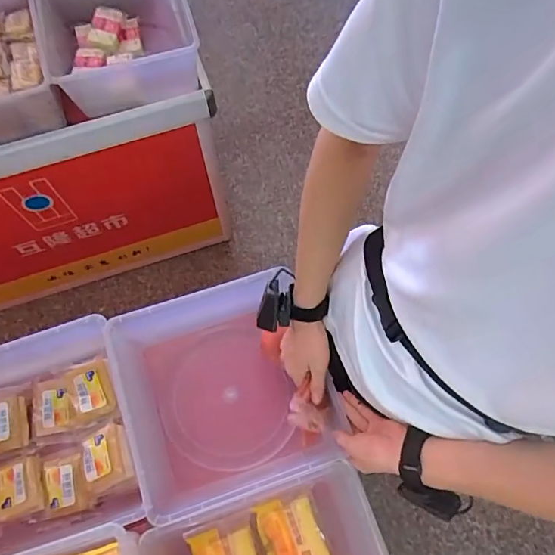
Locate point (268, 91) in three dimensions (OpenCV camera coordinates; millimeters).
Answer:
(-36, -743, 1872)

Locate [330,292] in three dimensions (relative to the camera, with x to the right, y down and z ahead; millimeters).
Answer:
(68, 20, 591)

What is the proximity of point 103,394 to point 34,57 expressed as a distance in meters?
0.685

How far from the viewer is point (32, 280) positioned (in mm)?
1459

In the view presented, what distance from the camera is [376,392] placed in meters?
0.546

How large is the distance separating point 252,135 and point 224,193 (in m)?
0.246

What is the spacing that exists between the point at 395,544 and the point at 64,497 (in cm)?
98.8

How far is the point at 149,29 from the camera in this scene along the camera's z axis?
109.1 centimetres

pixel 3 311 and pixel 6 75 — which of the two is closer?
pixel 6 75

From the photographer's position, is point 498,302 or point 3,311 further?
point 3,311

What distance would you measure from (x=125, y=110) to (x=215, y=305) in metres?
0.492

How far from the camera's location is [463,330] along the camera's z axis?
1.207ft

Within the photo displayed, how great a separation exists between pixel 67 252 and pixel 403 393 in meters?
1.185

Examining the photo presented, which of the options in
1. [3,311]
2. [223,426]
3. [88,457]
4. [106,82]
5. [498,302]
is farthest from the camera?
[3,311]

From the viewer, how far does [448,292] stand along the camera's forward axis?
1.179 ft

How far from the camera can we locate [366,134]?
1.229ft

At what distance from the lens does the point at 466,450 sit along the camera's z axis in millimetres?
485

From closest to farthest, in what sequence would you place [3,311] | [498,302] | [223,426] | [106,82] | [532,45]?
1. [532,45]
2. [498,302]
3. [223,426]
4. [106,82]
5. [3,311]

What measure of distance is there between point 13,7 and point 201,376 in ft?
2.936

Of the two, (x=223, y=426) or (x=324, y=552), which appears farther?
(x=223, y=426)

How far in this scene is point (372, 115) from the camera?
0.350 meters

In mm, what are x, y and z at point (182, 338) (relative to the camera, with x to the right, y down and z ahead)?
(-166, 108, 796)

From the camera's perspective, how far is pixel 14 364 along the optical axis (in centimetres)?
72.9
